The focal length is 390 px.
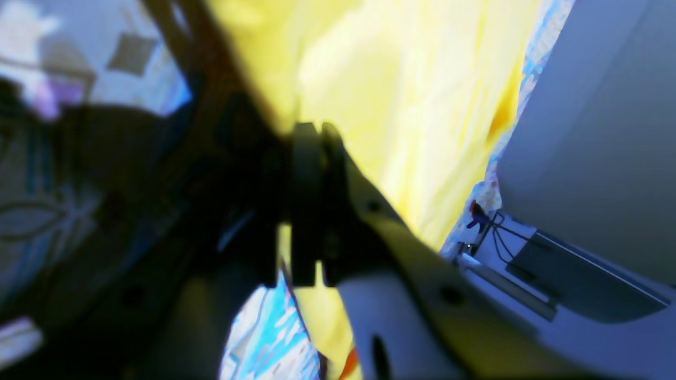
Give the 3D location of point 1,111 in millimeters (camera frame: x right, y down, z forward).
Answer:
(-57, -13, 59)

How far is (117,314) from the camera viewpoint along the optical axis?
58mm

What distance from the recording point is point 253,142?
0.373 ft

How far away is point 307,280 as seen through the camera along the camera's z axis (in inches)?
3.96

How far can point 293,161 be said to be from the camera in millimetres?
96

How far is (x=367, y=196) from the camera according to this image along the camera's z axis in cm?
9.1

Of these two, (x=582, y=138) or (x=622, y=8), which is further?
(x=582, y=138)

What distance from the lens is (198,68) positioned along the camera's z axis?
0.299 ft

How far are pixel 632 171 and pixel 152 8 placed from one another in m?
1.000

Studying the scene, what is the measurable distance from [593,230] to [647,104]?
1.298 feet

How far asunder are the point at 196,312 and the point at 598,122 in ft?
3.016

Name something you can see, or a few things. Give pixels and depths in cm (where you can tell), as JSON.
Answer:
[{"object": "pale grey panel", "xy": [636, 112], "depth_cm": 75.2}, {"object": "yellow cloth", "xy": [408, 55]}]

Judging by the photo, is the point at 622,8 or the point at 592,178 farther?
the point at 592,178

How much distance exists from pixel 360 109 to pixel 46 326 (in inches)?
5.12

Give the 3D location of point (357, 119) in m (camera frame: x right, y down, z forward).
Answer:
(0.008, -0.030, 0.168)

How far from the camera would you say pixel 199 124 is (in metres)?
0.099

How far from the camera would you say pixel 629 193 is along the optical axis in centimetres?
88.9
